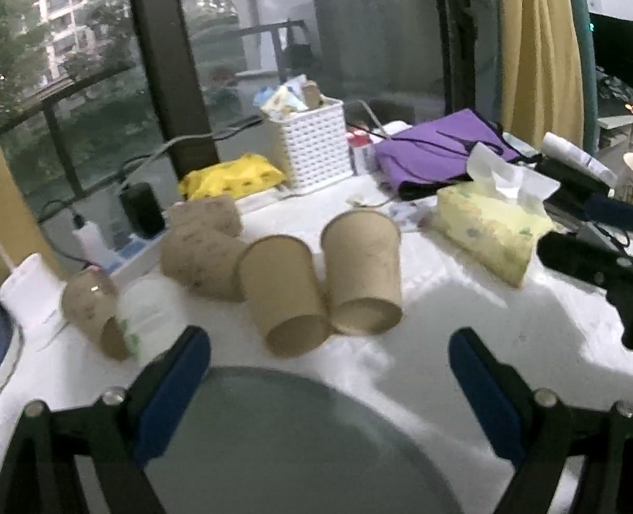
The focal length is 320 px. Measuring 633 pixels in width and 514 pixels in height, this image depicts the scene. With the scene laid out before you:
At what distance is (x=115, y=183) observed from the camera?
465 mm

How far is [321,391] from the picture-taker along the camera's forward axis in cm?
21.2

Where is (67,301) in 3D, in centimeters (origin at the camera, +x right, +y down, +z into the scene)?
(-25.2, 4.7, 25.0)

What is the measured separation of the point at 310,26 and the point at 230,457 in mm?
712

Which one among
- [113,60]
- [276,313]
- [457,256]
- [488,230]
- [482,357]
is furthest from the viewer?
[113,60]

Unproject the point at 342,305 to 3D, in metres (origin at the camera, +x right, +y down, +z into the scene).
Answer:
(0.017, 0.033, 0.218)

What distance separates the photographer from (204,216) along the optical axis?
0.342 metres

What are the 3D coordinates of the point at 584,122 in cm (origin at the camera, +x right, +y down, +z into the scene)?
(81.7, -40.3, 65.4)

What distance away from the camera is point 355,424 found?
188 mm

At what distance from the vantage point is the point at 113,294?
27.1 cm

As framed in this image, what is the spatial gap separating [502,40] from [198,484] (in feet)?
3.652

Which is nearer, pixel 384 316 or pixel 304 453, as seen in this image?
pixel 304 453

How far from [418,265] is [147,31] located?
19.17 inches

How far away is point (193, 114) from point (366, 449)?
19.27 inches

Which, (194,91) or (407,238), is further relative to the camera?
(194,91)

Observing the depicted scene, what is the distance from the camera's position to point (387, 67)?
2.404 ft

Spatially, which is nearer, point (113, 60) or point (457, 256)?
point (457, 256)

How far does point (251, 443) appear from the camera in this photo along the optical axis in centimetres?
18.7

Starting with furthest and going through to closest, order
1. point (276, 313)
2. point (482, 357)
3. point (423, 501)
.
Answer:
point (276, 313) → point (423, 501) → point (482, 357)

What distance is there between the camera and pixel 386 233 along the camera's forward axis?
0.812ft

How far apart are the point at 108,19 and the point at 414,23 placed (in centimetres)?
80.6

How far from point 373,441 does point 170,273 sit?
0.234 m

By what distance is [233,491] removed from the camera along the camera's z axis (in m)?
0.159
